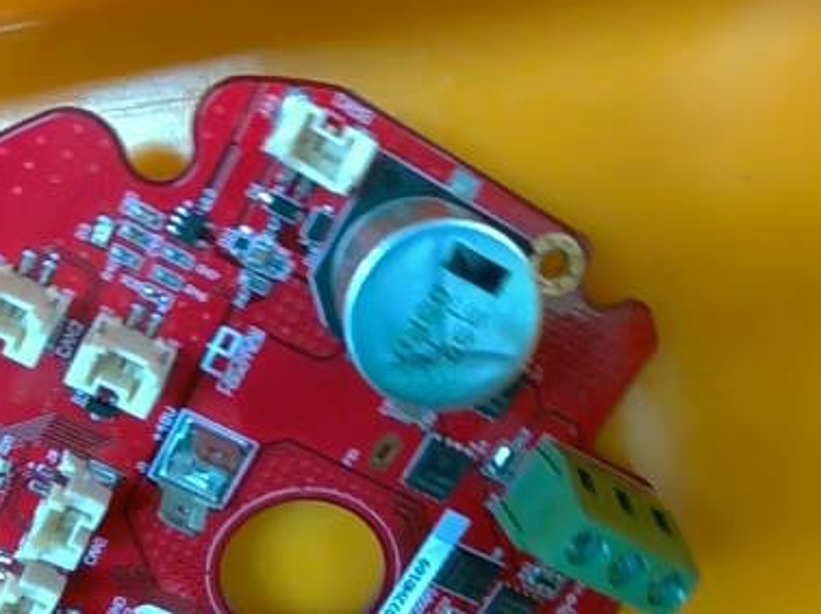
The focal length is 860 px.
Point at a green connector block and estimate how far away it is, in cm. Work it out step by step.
Pixel: (570, 513)
Opposite edges: (514, 481), (695, 580)
Apparent span = √((695 − 514)² + (580 − 481)²) = 206 px
Real span ≈ 2.1 cm
Distance from the camera = focal length × real span ÷ apparent span = 860 × 2.1 ÷ 206 = 8.8 cm
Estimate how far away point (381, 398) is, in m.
0.089
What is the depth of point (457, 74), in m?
0.088
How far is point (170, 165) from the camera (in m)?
0.081
